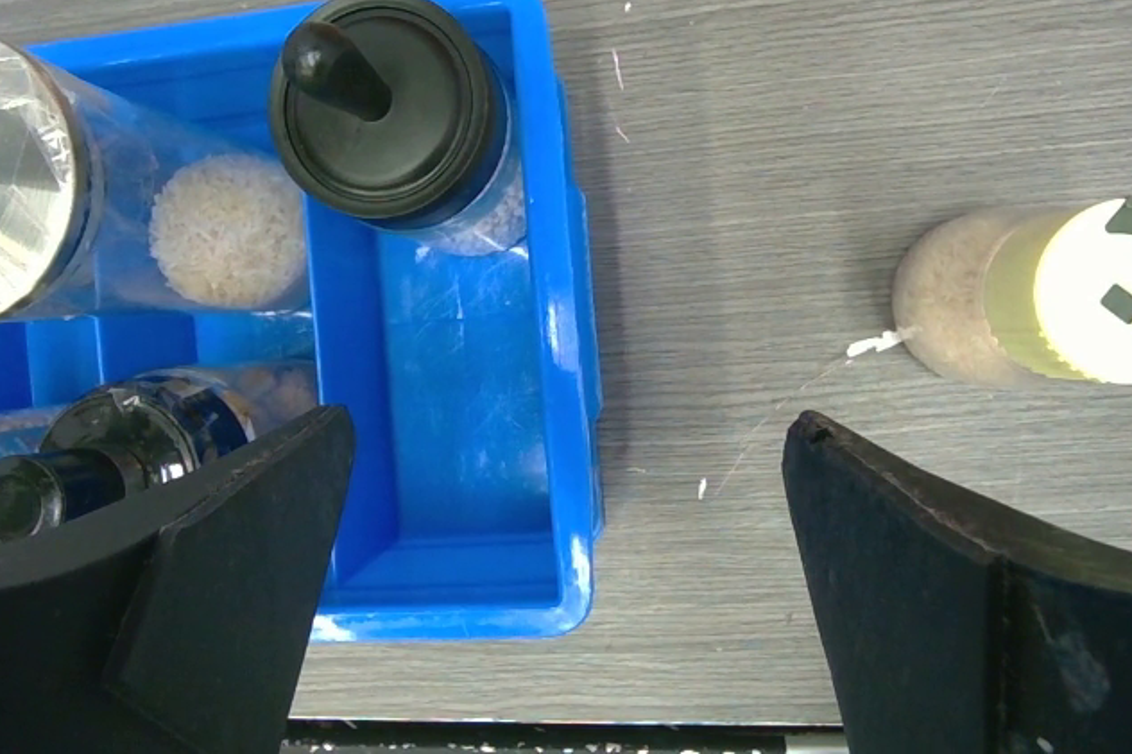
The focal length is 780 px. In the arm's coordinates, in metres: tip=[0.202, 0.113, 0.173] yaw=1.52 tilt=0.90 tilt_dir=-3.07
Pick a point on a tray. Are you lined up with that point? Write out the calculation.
Tray: pixel (450, 337)
Where the gripper would land if lowered straight down: (630, 384)
Offset right in the picture ≈ -0.073 m
Offset up in the picture ≈ 0.019 m
Picture right, in the arm's axes = (cos(yaw), sin(yaw)) = (cos(1.52), sin(1.52)) = (0.051, 0.999)
Picture up, in the arm's axes = (-sin(yaw), cos(yaw)) = (-0.999, 0.051)
Move = offset right · picture right + offset up · picture up = -0.073 · (0.051, 0.999) + 0.019 · (-0.999, 0.051) = (-0.023, -0.072) m
Goal = tip + move = (0.202, 0.113) + (-0.023, -0.072) = (0.179, 0.041) m
Distance to move = √((-0.023)² + (-0.072)²) = 0.076 m
Lined up (within 0.02 m)? 0.076 ≥ 0.02, so no
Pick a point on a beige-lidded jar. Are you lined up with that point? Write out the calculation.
Beige-lidded jar: pixel (1079, 292)
Where the gripper would land if lowered straight down: (630, 384)
Offset right in the picture ≈ 0.120 m
Offset up in the picture ≈ 0.028 m
Picture right, in the arm's axes = (cos(yaw), sin(yaw)) = (cos(1.52), sin(1.52)) = (0.051, 0.999)
Picture up, in the arm's axes = (-sin(yaw), cos(yaw)) = (-0.999, 0.051)
Move = offset right · picture right + offset up · picture up = 0.120 · (0.051, 0.999) + 0.028 · (-0.999, 0.051) = (-0.022, 0.121) m
Goal = tip + move = (0.202, 0.113) + (-0.022, 0.121) = (0.180, 0.234) m
Distance to move = √((-0.022)² + 0.121²) = 0.123 m
Lined up (within 0.02 m)? 0.123 ≥ 0.02, so no
